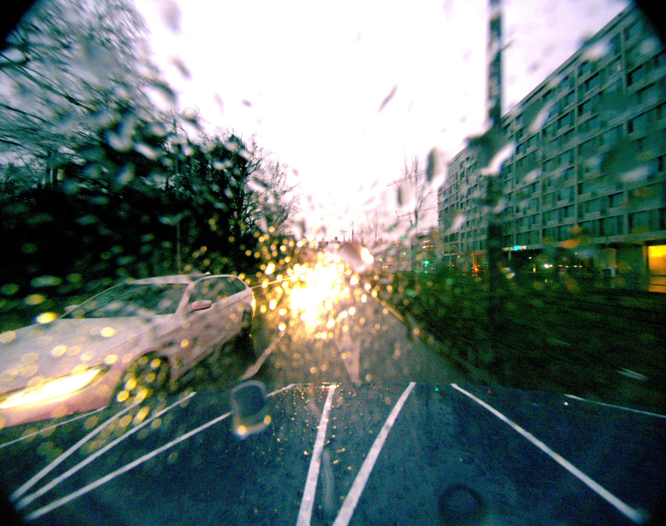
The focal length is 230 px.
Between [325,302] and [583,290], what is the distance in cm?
1383

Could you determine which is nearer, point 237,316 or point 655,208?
point 237,316

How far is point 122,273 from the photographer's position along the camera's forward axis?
966 cm

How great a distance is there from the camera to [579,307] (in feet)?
25.1

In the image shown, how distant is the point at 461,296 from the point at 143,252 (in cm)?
1464

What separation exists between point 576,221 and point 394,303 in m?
42.0

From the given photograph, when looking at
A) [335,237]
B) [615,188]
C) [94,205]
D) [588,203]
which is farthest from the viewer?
[335,237]

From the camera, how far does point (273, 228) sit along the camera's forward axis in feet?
101

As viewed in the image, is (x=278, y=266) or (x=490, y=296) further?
(x=278, y=266)

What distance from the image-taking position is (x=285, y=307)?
31.9ft

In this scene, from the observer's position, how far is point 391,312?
7503 millimetres

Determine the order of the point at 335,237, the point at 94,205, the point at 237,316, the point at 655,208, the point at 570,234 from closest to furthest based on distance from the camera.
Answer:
the point at 237,316, the point at 94,205, the point at 655,208, the point at 570,234, the point at 335,237

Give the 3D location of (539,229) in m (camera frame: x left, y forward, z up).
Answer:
(-35.48, 40.43, 6.24)

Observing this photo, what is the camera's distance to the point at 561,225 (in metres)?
36.6

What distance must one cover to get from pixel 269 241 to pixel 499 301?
2545 cm

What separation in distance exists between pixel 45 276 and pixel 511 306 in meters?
15.3

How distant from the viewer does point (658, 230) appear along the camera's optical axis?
25596 mm

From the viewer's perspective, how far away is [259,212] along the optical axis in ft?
98.9

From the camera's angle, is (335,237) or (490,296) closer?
(490,296)

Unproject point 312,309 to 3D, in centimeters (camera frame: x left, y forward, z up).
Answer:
(84, 900, -168)

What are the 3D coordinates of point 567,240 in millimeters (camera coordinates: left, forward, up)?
(-35315, 35441, 3817)

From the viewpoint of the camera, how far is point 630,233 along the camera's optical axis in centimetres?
2813

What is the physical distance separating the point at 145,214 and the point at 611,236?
47.8 meters
